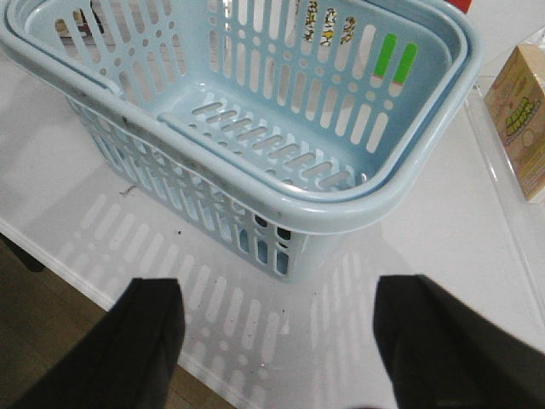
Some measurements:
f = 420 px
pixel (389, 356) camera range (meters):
0.10
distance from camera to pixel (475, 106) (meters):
0.52
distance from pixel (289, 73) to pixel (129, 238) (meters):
0.24
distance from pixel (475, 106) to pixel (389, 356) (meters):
0.50
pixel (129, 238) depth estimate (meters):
0.41
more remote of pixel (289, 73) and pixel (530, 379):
pixel (289, 73)
